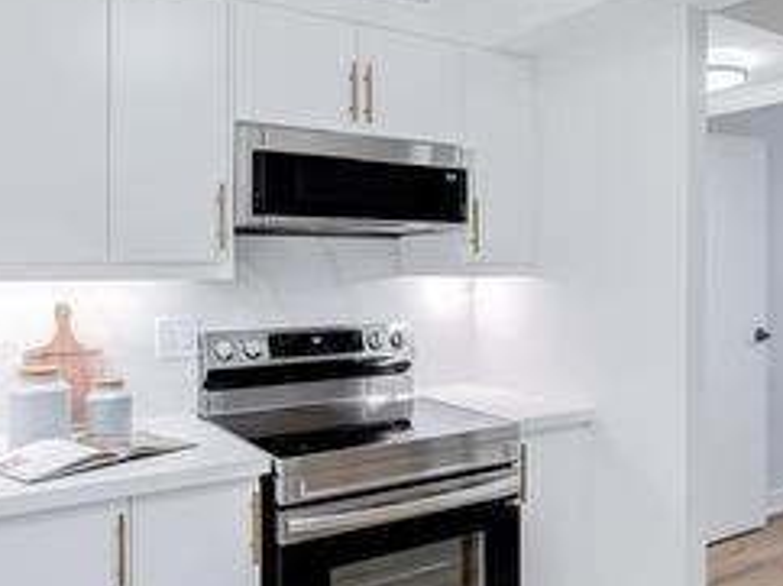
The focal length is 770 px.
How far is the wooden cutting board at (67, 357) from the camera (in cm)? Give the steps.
Opposite edges: (59, 302), (77, 428)
True size ≈ 35.6 cm
Size in the image = √((77 - 59)² + (428 - 302)²) = 127 px
Distance from the camera = focal length × true size / size in the image = 770 × 35.6 / 127 = 215.8 cm
